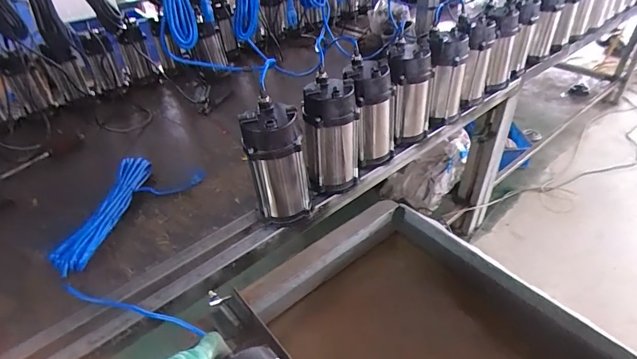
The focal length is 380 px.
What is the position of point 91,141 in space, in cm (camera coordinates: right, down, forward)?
(-71.3, -12.1, 120.7)

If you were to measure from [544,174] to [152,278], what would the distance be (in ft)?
6.637

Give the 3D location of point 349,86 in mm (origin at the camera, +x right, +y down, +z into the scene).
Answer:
(69, -205, 849)

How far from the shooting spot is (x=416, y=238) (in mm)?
940

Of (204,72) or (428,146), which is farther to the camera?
(204,72)

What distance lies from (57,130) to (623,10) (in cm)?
231.4

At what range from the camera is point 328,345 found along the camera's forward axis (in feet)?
2.657

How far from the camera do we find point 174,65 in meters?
1.479

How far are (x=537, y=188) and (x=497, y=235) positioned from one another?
1.321 ft

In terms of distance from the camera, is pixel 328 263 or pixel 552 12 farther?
pixel 552 12

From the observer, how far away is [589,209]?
181.8 centimetres

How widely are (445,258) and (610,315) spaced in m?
1.058

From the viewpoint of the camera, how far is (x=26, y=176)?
105.5cm

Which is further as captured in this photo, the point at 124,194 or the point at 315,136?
the point at 124,194

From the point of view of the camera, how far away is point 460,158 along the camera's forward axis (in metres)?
1.705

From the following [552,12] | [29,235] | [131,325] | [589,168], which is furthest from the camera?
[589,168]

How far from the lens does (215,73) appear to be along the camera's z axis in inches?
54.76

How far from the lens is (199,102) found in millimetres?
1306

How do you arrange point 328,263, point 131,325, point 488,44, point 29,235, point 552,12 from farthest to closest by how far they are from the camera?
1. point 552,12
2. point 488,44
3. point 29,235
4. point 328,263
5. point 131,325

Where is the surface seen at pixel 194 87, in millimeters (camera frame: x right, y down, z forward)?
(-469, -349, 1453)

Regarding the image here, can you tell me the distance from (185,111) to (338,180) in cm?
66.5

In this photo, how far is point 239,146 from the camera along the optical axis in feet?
3.654

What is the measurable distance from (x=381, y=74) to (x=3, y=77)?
1132 mm
